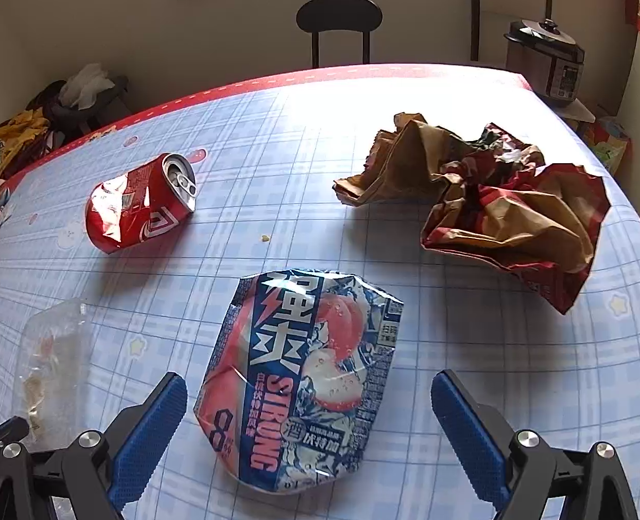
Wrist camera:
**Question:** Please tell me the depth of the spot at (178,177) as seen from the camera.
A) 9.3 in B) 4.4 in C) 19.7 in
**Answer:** A

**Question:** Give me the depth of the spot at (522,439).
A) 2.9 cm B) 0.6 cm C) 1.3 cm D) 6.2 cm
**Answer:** D

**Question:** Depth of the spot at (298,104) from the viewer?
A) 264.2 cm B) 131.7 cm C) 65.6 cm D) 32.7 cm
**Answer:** D

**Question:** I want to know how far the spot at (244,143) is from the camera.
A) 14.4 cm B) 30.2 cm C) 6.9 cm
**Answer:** B

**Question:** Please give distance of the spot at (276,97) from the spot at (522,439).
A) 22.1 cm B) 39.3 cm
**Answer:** B

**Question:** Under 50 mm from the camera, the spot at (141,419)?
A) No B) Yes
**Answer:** A

